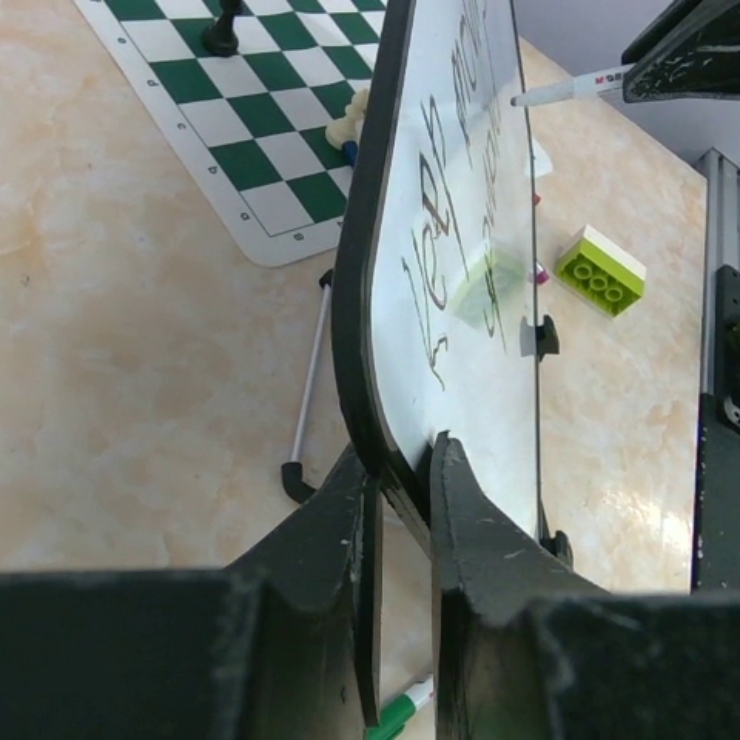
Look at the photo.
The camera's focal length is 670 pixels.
Prompt: If a curtain were drawn across the photo starting from the left edge, would the board seen at column 241, row 108 be hidden before the centre is?
Response: yes

Prompt: Suppose the picture is shown in a mirror. Does the board seen at column 241, row 108 then appear on the left?
Response: no

